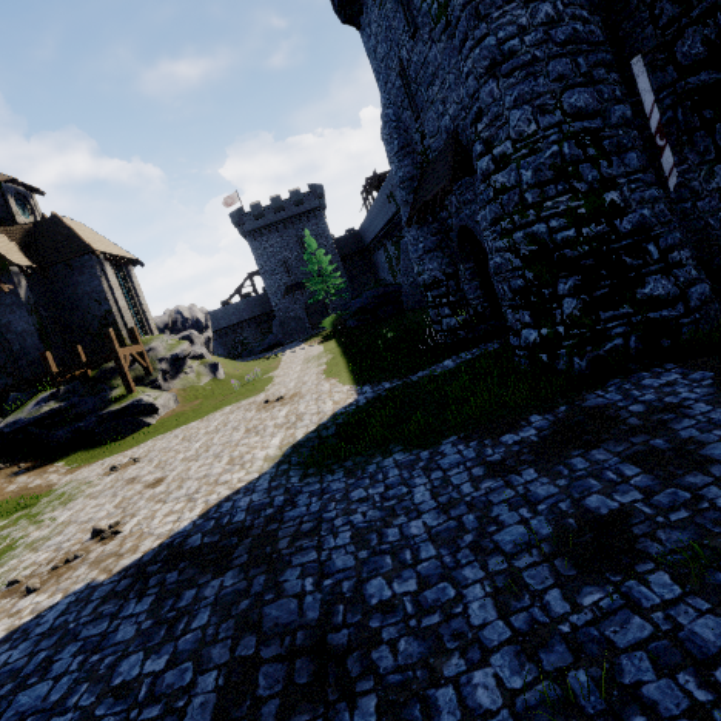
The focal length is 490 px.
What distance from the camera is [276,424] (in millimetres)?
14701

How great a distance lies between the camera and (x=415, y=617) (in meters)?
5.24

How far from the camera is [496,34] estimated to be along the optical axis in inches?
390

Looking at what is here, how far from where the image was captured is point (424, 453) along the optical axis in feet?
30.8

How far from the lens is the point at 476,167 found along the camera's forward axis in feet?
38.7

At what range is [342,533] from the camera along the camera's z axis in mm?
7212

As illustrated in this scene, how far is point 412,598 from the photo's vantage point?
5509 mm

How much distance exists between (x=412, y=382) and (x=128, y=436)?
14.1m

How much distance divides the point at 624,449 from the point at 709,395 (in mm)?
1982

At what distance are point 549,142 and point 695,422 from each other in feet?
19.8

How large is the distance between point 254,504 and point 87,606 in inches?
112

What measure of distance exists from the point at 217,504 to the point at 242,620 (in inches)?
161

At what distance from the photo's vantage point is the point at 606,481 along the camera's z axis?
20.7ft

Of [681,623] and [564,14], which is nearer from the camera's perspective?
[681,623]

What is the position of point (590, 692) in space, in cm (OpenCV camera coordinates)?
(169, 240, 381)

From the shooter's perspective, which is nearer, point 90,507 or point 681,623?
point 681,623

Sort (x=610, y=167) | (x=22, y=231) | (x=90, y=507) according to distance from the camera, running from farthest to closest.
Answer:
(x=22, y=231) > (x=90, y=507) > (x=610, y=167)

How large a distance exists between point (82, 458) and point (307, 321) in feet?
137

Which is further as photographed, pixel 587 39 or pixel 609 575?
pixel 587 39

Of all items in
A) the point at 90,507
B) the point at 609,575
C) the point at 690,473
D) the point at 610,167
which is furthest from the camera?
the point at 90,507

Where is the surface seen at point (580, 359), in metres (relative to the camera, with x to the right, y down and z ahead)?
(4.64, -0.05, 10.38)

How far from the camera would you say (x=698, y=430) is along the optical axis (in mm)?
6670

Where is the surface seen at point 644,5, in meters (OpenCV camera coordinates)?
(6.02, -7.52, 9.74)
